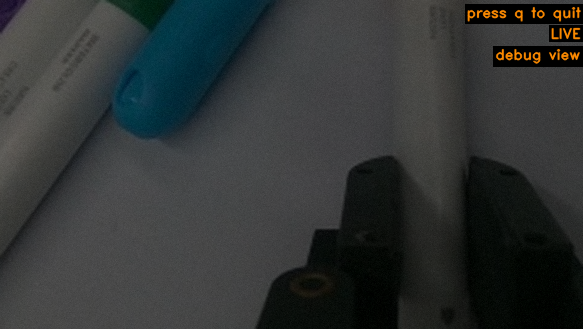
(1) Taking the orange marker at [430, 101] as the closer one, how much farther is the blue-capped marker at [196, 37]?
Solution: 1.1 inches
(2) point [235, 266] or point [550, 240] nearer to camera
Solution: point [550, 240]
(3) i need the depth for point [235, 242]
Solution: 4.7 inches
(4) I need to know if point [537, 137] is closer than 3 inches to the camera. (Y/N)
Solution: N
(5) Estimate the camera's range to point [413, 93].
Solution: 3.7 inches
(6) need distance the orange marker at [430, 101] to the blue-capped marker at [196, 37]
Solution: 2.2 inches
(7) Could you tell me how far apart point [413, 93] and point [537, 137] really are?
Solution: 1.4 inches
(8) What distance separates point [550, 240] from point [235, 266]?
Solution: 2.8 inches
